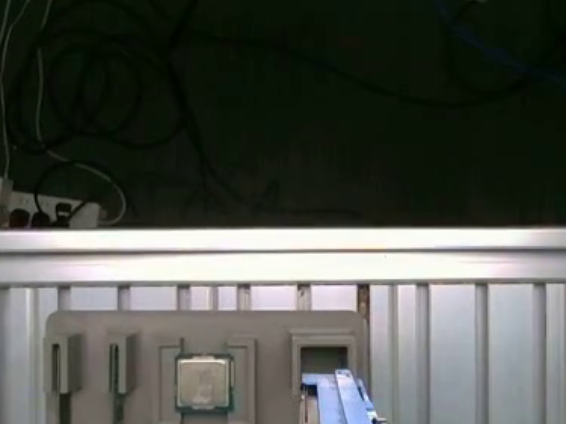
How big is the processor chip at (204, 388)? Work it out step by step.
Actual span ≈ 3.4 cm
Edge pixels: (204, 355), (204, 409)
Span in the image = 409 - 355 = 54 px
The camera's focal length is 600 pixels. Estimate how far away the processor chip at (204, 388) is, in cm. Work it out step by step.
Distance from the camera = focal length * actual span / span in the image = 600 * 3.4 / 54 = 37.8 cm
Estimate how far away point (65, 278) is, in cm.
39.6
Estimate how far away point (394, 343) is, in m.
0.402
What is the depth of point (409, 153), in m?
1.243
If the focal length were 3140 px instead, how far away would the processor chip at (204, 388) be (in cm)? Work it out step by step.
Distance from the camera = focal length * actual span / span in the image = 3140 * 3.4 / 54 = 197.7 cm
